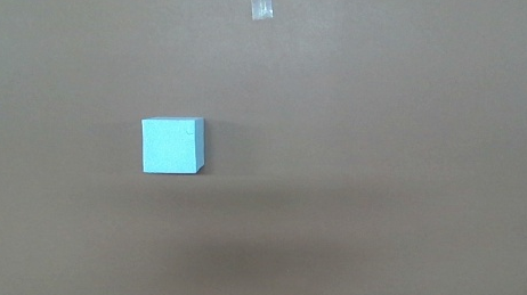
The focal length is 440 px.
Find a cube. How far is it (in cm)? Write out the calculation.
Pixel: (172, 145)
Opposite edges: (173, 117), (173, 173)
Span in pixels = 173 - 117 = 56 px
Actual span ≈ 6.2 cm
Depth = focal length · actual span / span in pixels = 440 · 6.2 / 56 = 48.7 cm
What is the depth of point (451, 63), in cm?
52.2
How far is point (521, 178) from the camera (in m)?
0.548
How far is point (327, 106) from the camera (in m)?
0.537
